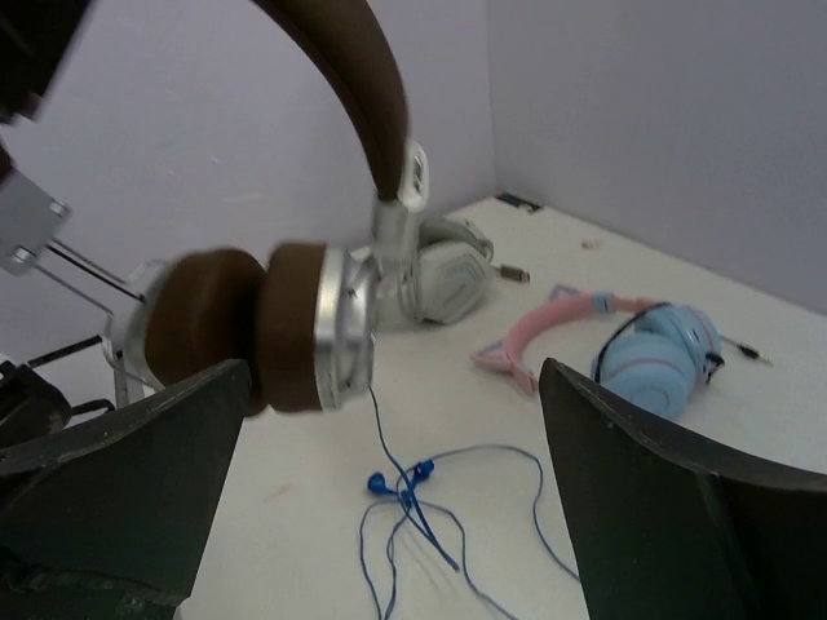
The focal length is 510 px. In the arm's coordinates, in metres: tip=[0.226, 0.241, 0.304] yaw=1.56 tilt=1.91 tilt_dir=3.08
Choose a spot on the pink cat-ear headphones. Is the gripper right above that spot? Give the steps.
Pink cat-ear headphones: at (646, 355)
Where the gripper would land: below the image
Error right in the image ≈ 0.185 m
Error up in the image ≈ 0.243 m
Image right, in the arm's axes = (cos(yaw), sin(yaw)) = (cos(1.56), sin(1.56)) = (0.011, 1.000)
Image up, in the arm's axes = (-sin(yaw), cos(yaw)) = (-1.000, 0.011)
Move = error right * image right + error up * image up = 0.185 * (0.011, 1.000) + 0.243 * (-1.000, 0.011) = (-0.241, 0.188) m
Target = tip + move = (0.226, 0.241) + (-0.241, 0.188) = (-0.015, 0.429) m
Distance to move = sqrt((-0.241)^2 + 0.188^2) = 0.306 m
Lined up (within 0.02 m)? 0.306 >= 0.02, so no
